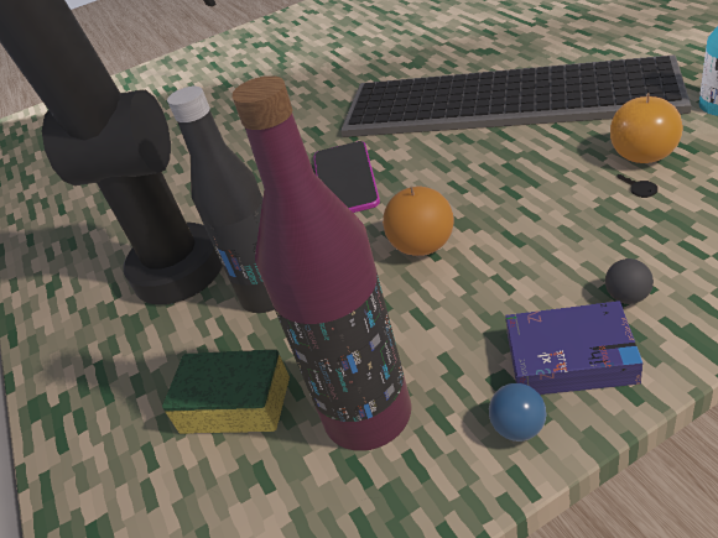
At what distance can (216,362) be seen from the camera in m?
0.59

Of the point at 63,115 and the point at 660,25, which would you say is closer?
the point at 63,115

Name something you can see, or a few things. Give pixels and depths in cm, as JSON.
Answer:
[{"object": "keyboard", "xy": [513, 97], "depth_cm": 86.2}, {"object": "box", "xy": [573, 349], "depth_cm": 53.2}, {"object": "key", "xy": [640, 187], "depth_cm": 69.7}, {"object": "phone", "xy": [348, 175], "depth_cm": 82.0}]

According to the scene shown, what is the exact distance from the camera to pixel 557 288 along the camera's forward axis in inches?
24.45

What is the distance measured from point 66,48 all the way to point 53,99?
0.05 meters

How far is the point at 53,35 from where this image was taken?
532 mm

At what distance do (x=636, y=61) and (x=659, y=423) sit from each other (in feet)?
1.80

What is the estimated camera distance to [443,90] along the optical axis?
2.982 ft

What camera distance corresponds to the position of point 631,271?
0.56 m

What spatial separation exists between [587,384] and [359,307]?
0.21 metres

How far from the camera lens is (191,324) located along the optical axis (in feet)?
2.27

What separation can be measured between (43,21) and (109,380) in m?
0.33

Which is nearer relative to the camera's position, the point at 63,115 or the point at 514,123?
the point at 63,115

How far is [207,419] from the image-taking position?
22.40 inches

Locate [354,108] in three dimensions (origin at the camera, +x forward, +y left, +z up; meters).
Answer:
(0.925, 0.006, 0.224)

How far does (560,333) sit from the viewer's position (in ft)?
1.79

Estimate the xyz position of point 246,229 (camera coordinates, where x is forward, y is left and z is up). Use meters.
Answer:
(0.615, 0.102, 0.036)

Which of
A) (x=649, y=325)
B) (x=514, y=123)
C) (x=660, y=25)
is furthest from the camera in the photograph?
(x=660, y=25)
